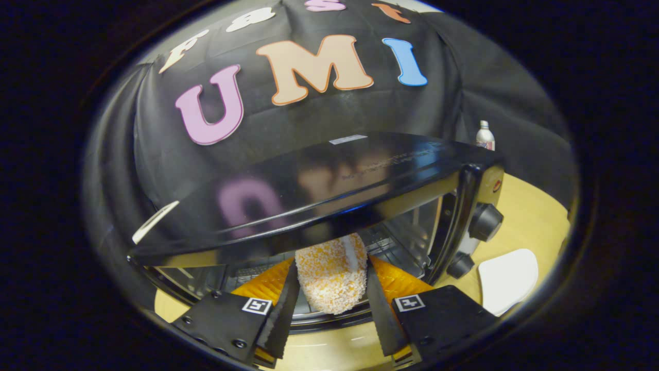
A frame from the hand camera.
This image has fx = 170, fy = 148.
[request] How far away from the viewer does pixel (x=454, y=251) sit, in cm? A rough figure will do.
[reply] Around 10 cm.
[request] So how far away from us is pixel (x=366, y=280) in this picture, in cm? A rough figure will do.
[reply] Around 11 cm.
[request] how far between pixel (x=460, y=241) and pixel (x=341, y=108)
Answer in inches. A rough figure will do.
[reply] Around 22 in.
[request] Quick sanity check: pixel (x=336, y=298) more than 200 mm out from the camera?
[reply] No.
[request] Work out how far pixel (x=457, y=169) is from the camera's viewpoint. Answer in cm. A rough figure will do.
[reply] Around 7 cm.
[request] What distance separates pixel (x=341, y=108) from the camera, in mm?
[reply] Around 506 mm.
